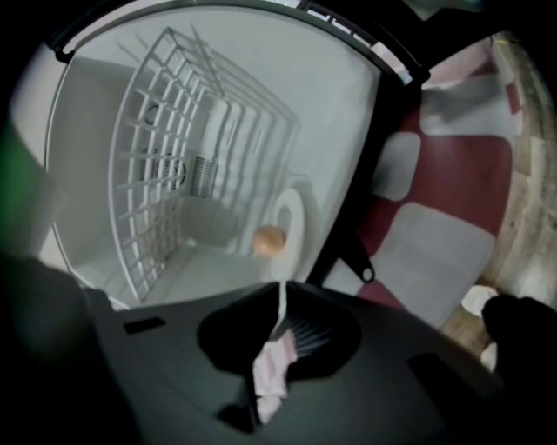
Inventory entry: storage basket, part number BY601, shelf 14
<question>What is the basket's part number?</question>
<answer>BY601</answer>
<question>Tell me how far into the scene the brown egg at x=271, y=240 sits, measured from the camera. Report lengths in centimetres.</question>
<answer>approx. 15cm</answer>
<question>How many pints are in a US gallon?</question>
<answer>8 pints</answer>
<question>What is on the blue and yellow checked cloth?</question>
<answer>The checked cloth is red and white, not blue and yellow.</answer>
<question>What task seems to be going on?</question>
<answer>A gripper seems to be putting something into, or taking something out of, a white container with a wire rack.</answer>
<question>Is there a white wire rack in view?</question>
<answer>Yes, there is.</answer>
